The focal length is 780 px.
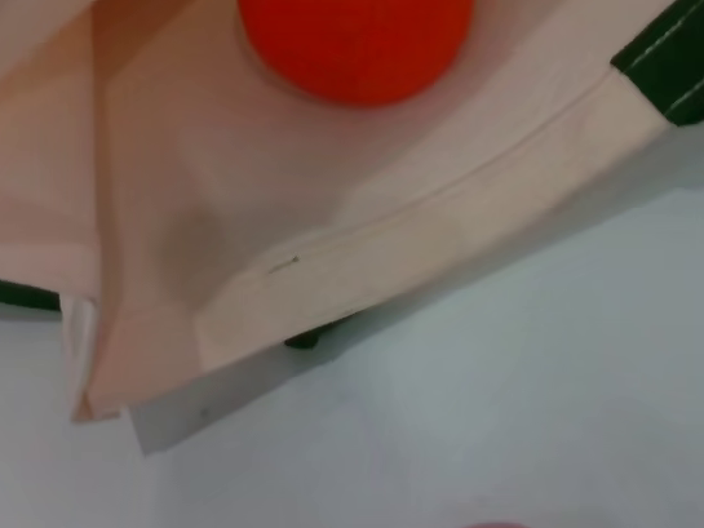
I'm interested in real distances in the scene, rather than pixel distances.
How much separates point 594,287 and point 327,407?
0.119 meters

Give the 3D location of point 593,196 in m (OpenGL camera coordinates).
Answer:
(0.102, 0.028, -0.330)

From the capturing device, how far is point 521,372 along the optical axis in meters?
0.310

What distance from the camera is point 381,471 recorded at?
0.303 m

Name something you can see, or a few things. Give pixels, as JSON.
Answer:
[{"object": "white handbag", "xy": [368, 227]}]

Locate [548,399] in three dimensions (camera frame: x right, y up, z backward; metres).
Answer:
(0.077, -0.053, -0.305)

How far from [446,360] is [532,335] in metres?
0.036

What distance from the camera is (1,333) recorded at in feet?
1.127

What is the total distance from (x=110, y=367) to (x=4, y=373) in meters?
0.059

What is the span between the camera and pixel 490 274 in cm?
32.7

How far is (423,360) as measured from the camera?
0.318 metres

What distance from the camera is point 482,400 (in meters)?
0.308

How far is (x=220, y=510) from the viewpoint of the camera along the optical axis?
0.307m

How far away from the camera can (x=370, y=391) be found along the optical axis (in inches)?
12.45
